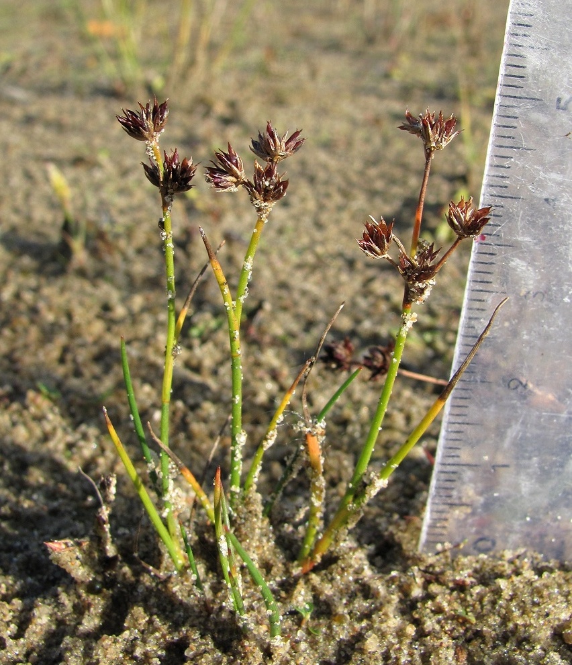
(1) In this picture, how far from the camera is the seed head at column 419, row 272? [cm]
Solution: 10.6
(2) depth of the green stem at column 167, row 367
[cm]
Solution: 11.9
(3) Say which is nearer to the lens: the spot at pixel column 548, row 561 or the dark brown flower cluster at column 150, row 134.
Solution: dark brown flower cluster at column 150, row 134
